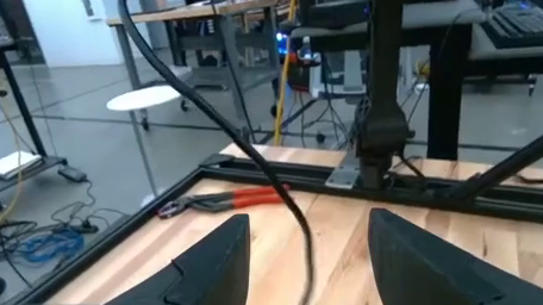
I want to know how far point <117, 203> is from point <219, 237>. I need it in metres. -> Roughly 2.600 metres.
how much behind point <455, 169> is point <117, 203>
I need it in metres. -> Roughly 1.732 metres.
Is point <493, 35> set back farther from the camera than point <219, 237>? -> Yep.
What's the camera's distance to point <506, 50>? I need it in metres. -> Roughly 0.891 metres.
Ranking point <267, 97> and point <476, 7> by distance from the camera, which comes out farther? -> Point <267, 97>.
Give an estimate of the distance between point <455, 169> and point <476, 7>. I need it in metres. -> Roughly 0.507 metres.
What distance separates point <493, 35> from point <267, 97>? I need it in metres. -> Roughly 2.895 metres.
